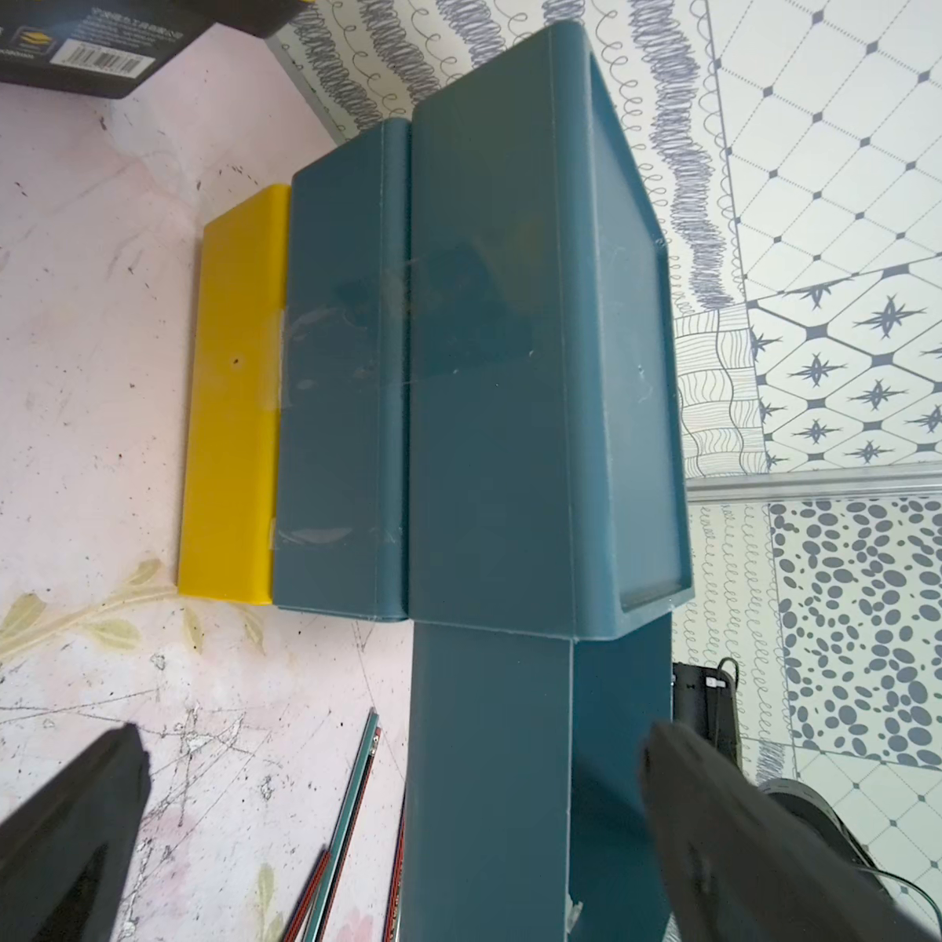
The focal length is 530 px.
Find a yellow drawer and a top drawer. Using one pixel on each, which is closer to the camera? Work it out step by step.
Yellow drawer: pixel (234, 390), depth ≈ 27.1 cm
Top drawer: pixel (492, 774), depth ≈ 17.2 cm
Comparison: 17.2 < 27.1
Closer: top drawer
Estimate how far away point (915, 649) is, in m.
0.66
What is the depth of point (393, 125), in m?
0.23
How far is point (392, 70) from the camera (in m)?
0.42
